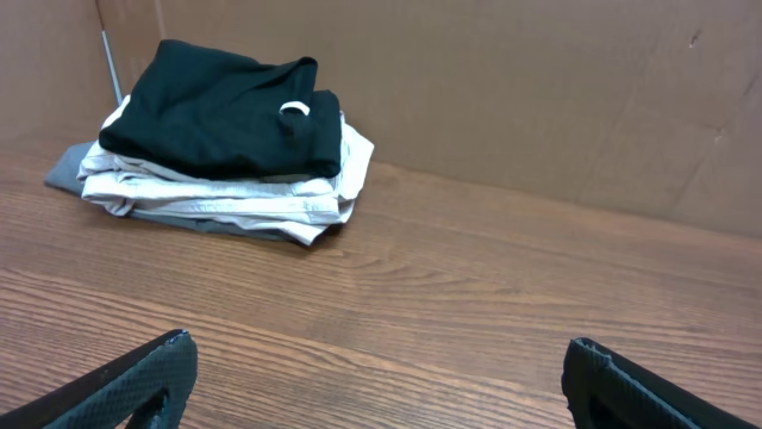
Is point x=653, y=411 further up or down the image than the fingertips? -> In the image, point x=653, y=411 appears further down.
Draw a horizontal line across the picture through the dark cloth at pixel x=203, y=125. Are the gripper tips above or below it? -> The gripper tips appear below the dark cloth at pixel x=203, y=125 in the picture.
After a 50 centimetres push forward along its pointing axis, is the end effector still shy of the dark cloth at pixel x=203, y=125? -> Nope
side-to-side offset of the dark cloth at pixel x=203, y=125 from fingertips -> Centering the tool tip on the dark cloth at pixel x=203, y=125 calls for a sideways translation of 0.180 metres to the left.
